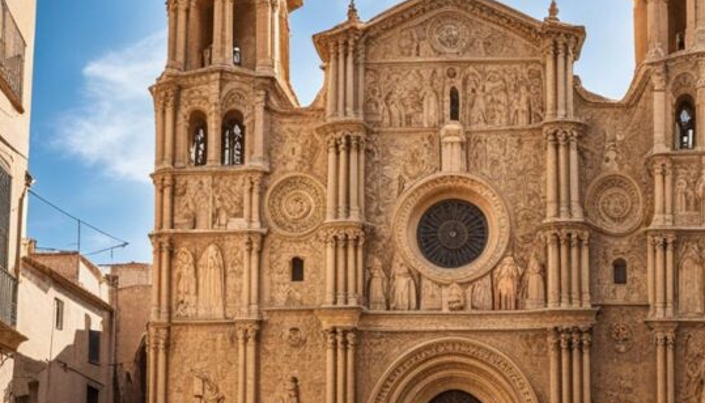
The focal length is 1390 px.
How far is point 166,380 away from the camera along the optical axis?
36881 millimetres

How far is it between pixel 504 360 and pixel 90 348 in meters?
16.8

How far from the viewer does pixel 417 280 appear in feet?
121

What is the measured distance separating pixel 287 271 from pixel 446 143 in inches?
216

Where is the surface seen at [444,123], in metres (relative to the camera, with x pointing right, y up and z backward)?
(2.50, 2.12, -37.64)

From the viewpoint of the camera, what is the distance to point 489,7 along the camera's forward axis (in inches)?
1496

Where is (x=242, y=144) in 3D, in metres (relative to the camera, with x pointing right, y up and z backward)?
(-3.06, 1.59, -38.81)

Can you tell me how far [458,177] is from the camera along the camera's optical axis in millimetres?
37060

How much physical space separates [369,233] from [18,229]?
54.3ft

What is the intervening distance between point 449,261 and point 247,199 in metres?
5.65

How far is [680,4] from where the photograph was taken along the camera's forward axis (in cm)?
3847

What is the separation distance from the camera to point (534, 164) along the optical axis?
122 ft

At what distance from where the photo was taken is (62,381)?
4312 centimetres

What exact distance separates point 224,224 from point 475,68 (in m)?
8.07

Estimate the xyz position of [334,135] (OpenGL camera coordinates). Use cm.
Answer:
(-49, 177, -3719)

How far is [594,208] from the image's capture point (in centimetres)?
3694

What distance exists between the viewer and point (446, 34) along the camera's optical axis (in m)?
38.4

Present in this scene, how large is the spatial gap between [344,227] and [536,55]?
23.7 feet
